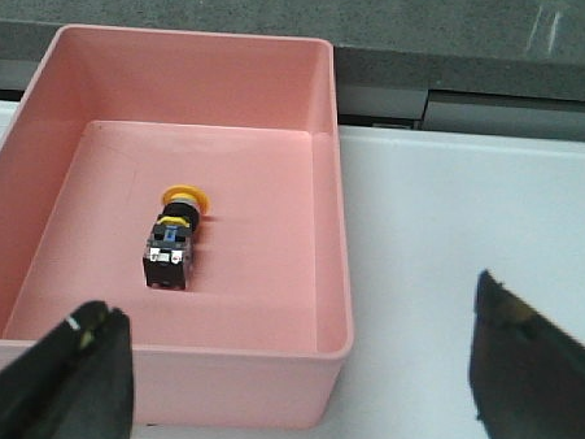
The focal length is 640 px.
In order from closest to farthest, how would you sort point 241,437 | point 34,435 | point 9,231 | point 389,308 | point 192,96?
point 34,435, point 241,437, point 9,231, point 389,308, point 192,96

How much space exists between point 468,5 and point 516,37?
66mm

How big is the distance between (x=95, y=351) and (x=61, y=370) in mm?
10

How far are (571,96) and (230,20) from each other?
0.33 meters

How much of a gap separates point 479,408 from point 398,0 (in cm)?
58.6

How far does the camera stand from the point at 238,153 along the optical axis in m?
0.59

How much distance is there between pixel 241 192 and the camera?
1.839ft

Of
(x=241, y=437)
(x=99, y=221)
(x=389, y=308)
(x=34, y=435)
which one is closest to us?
(x=34, y=435)

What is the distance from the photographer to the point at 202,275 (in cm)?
49.6

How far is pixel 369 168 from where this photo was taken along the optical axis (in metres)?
0.60

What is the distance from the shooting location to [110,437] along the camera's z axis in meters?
0.11

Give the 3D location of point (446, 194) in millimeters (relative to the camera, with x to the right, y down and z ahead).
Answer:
(139, -23, 580)

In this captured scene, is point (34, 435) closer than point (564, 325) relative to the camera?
Yes

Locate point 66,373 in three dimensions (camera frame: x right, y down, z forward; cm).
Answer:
(-3.1, 2.1, 9.0)

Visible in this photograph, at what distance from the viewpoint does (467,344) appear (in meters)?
0.47

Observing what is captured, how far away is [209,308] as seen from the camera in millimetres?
477

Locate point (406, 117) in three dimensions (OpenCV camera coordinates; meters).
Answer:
(0.116, -0.103, 0.642)

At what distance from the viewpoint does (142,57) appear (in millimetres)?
560

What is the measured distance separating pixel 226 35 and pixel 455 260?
27.1 cm

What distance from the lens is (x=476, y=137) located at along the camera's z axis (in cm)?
63.7

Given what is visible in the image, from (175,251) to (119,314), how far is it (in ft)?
1.17

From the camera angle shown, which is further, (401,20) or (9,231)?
(401,20)

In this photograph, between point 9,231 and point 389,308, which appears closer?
point 9,231
